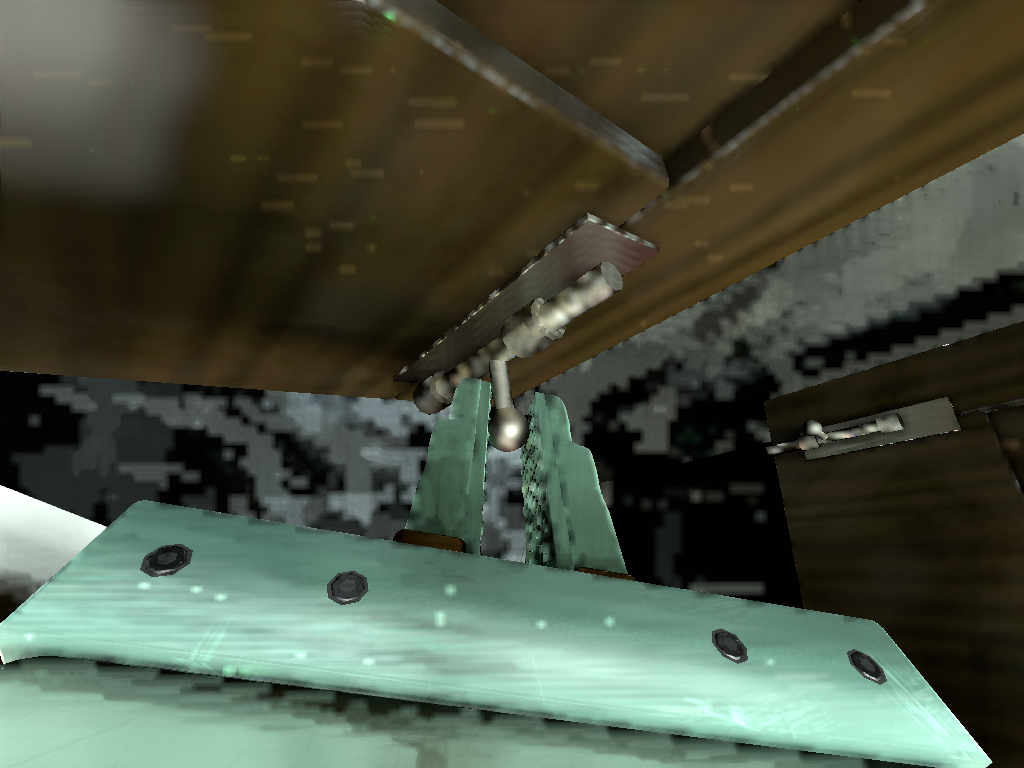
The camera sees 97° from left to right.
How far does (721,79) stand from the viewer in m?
0.085

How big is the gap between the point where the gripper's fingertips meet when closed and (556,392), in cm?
108.0

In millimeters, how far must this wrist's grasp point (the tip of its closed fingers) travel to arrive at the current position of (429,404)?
37

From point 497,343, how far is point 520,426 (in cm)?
2.7

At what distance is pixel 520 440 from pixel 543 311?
0.128 feet

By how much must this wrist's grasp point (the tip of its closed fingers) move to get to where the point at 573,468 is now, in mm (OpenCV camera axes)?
(17, 12, -41)

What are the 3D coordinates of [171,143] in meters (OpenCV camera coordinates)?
(-0.054, -0.038, 0.072)

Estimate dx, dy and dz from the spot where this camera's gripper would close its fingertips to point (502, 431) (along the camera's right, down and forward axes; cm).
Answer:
(-0.1, 0.5, -1.8)

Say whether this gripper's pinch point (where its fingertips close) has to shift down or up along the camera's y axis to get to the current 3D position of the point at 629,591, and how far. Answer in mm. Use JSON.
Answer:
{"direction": "down", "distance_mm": 20}

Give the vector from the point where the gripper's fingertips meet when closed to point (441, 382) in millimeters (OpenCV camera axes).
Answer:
(-24, -10, 16)

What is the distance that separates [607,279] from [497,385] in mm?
50

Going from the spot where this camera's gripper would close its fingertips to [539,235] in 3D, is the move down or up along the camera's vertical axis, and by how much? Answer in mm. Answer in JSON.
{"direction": "up", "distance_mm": 45}

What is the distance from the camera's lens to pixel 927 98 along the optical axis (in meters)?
0.086

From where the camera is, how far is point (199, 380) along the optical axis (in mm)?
157

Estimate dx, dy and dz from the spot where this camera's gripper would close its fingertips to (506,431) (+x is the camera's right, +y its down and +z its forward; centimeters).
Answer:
(0.0, 0.5, -1.9)

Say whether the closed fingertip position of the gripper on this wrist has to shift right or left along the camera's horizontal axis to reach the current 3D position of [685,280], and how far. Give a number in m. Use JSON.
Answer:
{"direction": "right", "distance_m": 0.056}

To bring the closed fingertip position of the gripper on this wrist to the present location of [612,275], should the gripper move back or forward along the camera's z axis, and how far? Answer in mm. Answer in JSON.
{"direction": "back", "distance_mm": 39}

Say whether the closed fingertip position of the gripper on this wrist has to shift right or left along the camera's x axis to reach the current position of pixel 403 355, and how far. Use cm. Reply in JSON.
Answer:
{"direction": "left", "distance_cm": 3.7}

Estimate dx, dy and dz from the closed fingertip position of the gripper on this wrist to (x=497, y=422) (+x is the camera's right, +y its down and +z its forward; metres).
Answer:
(-0.002, 0.002, -0.017)

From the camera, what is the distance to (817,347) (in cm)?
88.3
